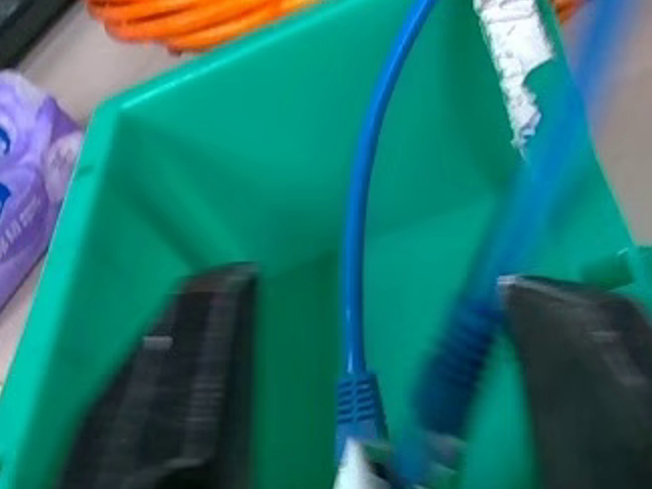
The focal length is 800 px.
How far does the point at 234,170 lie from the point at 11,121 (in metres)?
0.16

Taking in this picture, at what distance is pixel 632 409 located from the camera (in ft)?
0.24

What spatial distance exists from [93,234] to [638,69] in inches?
6.68

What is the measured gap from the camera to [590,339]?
8.7 cm

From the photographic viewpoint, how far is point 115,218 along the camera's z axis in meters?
0.19

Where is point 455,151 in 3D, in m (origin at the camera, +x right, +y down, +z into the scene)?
(0.035, -0.025, 0.217)

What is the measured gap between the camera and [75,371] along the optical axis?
16.0cm

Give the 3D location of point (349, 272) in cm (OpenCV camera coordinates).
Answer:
(0.6, 0.7, 19.4)

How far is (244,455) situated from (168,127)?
152 mm

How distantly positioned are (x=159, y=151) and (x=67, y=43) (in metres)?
0.27

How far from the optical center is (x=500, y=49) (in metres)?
0.15

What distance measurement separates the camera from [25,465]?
0.14m

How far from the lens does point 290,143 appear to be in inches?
8.61

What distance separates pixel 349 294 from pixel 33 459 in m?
0.08

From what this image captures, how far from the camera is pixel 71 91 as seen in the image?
15.44 inches

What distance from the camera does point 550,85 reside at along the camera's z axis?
0.14m

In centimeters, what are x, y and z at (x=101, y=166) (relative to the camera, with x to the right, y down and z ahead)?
(-5.5, -1.9, 19.6)
